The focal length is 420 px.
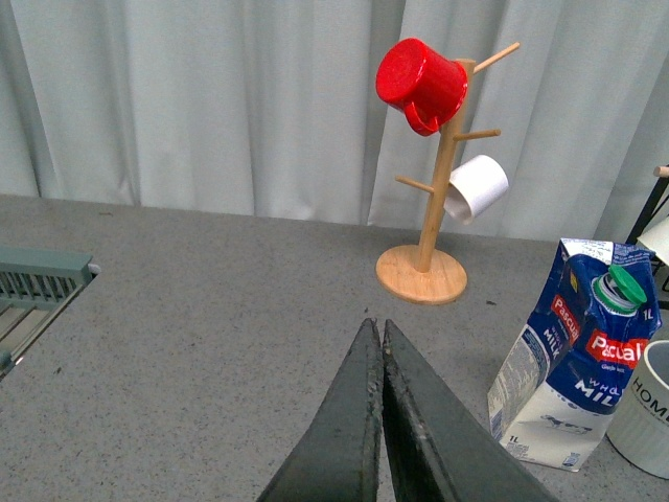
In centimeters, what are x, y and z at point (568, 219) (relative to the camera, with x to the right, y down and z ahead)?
(39.0, -6.4, 69.2)

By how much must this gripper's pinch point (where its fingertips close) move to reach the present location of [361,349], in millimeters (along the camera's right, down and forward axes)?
(-5, 0, -16)

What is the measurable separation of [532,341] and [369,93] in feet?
1.38

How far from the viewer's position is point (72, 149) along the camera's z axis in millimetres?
685

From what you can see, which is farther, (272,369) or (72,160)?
(72,160)

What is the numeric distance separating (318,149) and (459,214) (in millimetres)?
239

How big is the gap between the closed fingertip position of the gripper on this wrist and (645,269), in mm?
279

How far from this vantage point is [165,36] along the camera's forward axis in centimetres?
58.2

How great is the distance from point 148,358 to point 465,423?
45.1cm

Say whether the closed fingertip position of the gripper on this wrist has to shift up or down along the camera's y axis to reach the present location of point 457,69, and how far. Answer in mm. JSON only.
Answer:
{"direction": "up", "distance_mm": 210}

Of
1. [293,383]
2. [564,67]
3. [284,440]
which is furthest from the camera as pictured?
[564,67]

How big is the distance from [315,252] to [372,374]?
1.862ft

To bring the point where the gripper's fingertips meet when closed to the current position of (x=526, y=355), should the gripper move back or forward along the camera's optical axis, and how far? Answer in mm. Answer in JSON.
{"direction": "forward", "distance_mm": 269}

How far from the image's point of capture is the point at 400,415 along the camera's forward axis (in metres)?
0.08

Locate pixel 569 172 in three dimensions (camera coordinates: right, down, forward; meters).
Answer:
(0.367, -0.133, 0.646)

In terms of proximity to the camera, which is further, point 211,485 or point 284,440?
point 284,440

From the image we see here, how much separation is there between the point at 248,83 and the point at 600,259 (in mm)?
522

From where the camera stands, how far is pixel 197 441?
0.37 metres

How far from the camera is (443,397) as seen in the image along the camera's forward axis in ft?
0.24

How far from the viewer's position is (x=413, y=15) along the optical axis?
544 millimetres

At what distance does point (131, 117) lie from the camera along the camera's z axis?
65.9cm

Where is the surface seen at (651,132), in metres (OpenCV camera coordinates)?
(0.481, -0.190, 0.627)

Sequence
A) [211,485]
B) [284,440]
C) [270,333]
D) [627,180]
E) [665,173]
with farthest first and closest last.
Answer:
[627,180] → [665,173] → [270,333] → [284,440] → [211,485]

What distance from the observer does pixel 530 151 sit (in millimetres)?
638

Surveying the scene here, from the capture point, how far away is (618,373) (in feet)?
0.91

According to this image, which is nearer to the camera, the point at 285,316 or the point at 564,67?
the point at 285,316

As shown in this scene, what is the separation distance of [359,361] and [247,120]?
0.62 m
